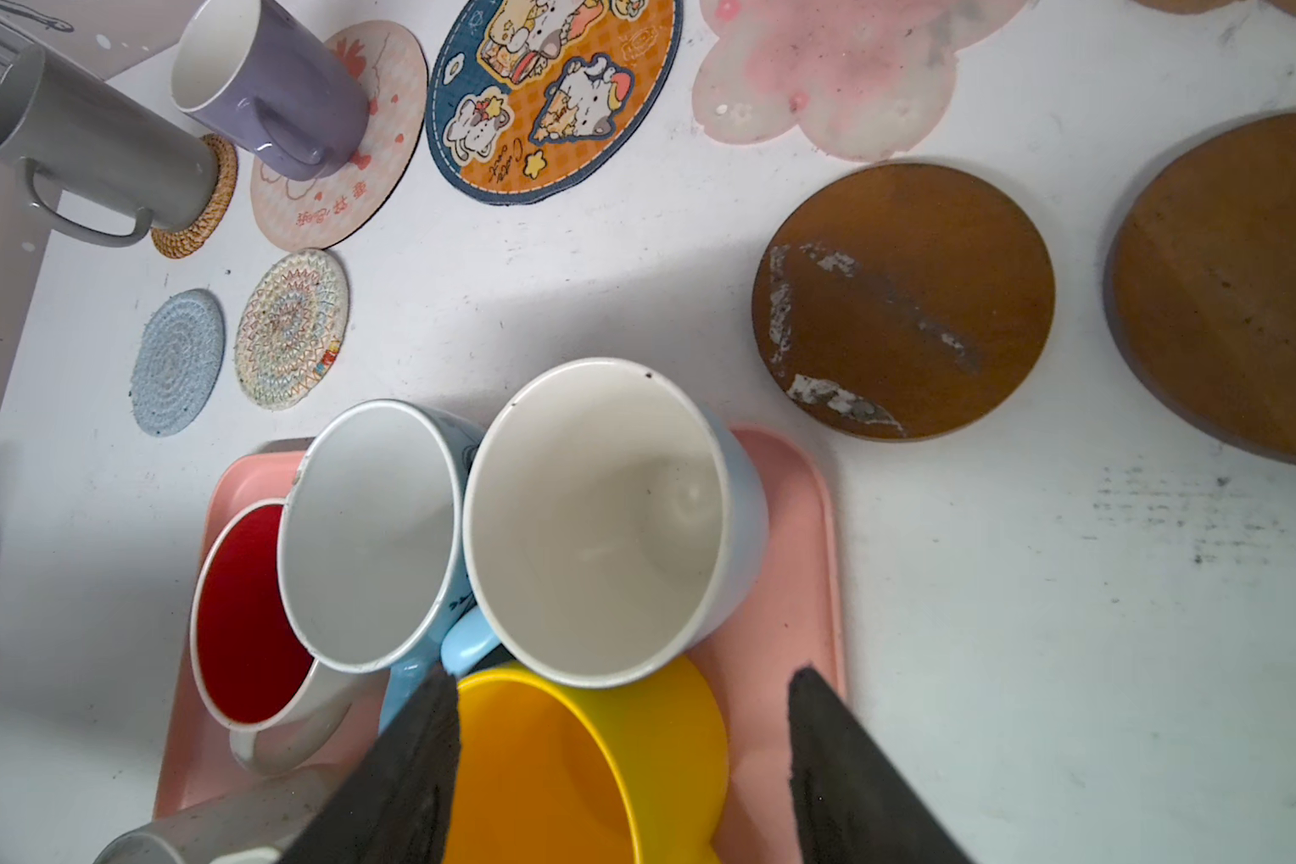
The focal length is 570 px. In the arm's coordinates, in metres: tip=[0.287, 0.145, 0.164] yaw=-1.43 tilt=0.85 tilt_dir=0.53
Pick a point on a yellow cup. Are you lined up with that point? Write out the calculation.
Yellow cup: pixel (558, 787)
Spot straight below the gripper: (774, 621)
Error right in the image ≈ -0.087 m
Error up in the image ≈ -0.059 m
Image right, in the arm's axes = (cos(yaw), sin(yaw)) = (cos(-1.43), sin(-1.43)) = (0.140, -0.990)
Image up, in the arm's axes = (-sin(yaw), cos(yaw)) = (0.990, 0.140)
Move = error right · image right + error up · image up = -0.087 · (0.140, -0.990) + (-0.059) · (0.990, 0.140) = (-0.071, 0.078) m
Target = tip + move = (0.287, 0.145) + (-0.071, 0.078) = (0.216, 0.223) m
Distance to move = √((-0.071)² + 0.078²) = 0.105 m
Lined up (within 0.02 m)? 0.105 ≥ 0.02, so no
